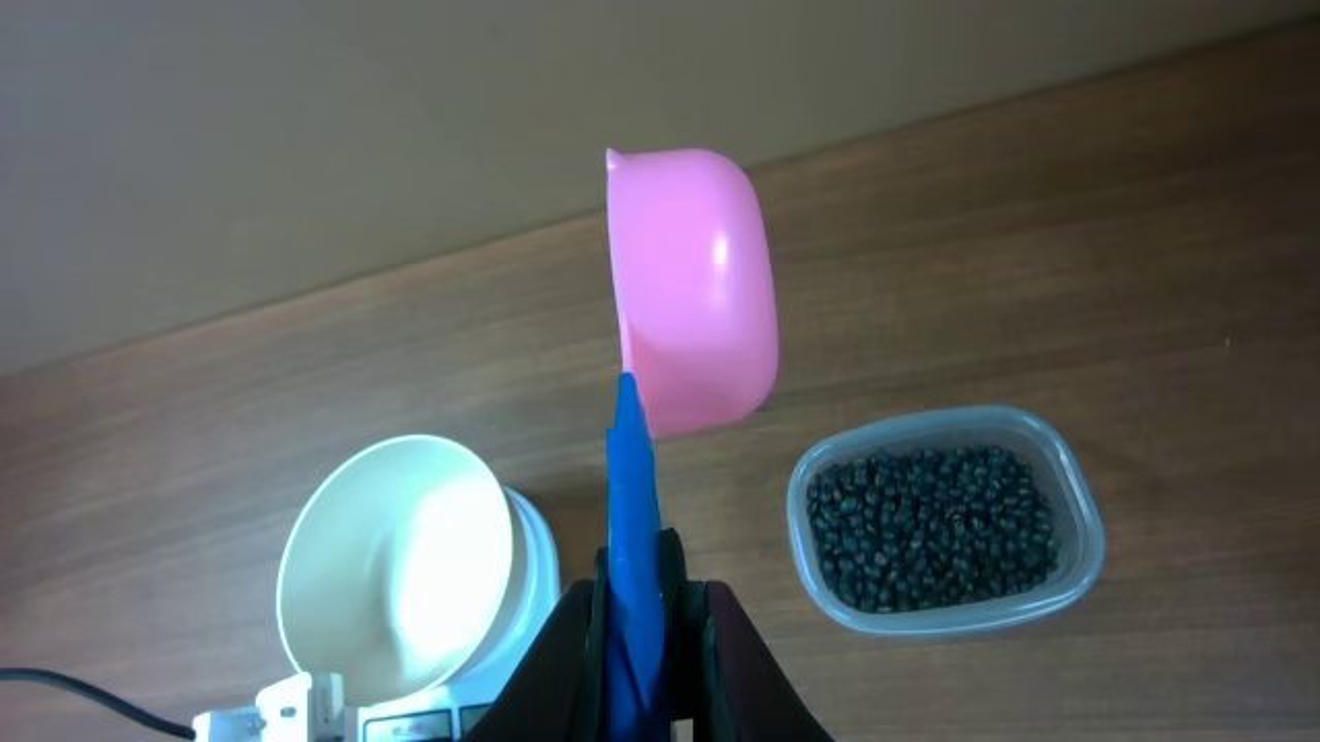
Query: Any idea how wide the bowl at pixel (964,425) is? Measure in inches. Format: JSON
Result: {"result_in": 6.3}
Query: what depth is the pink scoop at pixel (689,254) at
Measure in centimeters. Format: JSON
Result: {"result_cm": 13.7}
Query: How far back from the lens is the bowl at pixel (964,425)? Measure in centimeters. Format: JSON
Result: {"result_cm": 39.5}
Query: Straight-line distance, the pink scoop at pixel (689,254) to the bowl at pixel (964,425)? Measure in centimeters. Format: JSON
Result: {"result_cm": 31.8}
